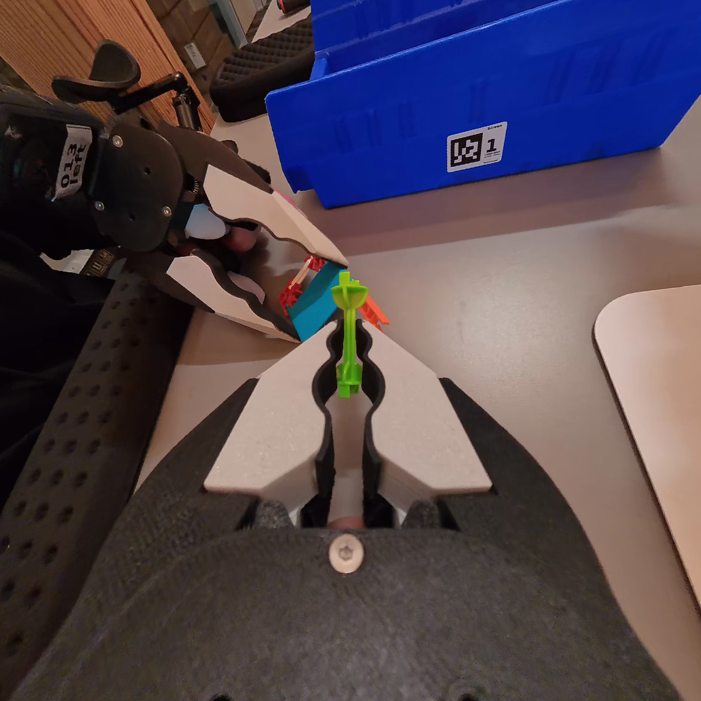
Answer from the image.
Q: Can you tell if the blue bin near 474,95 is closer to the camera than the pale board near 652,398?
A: no
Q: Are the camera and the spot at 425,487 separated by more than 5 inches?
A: no
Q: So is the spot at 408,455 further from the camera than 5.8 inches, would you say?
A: no
